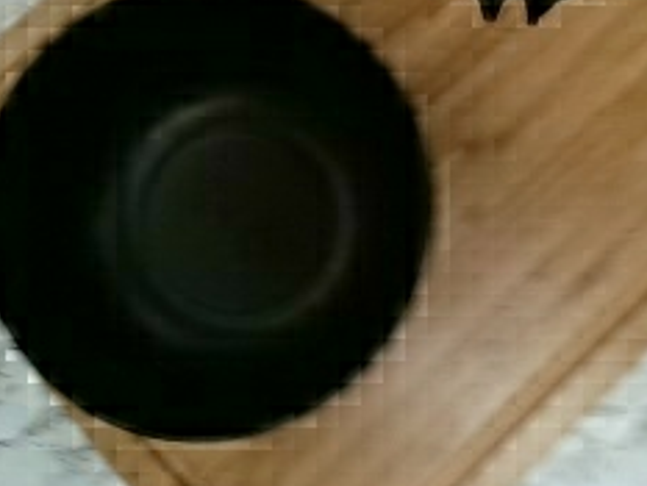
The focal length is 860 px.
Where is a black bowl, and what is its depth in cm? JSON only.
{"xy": [204, 206], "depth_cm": 37.6}
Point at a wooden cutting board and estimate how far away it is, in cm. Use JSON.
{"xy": [637, 126], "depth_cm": 37.4}
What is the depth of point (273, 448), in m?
0.353
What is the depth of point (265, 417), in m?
0.299
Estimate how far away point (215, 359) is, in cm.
34.8
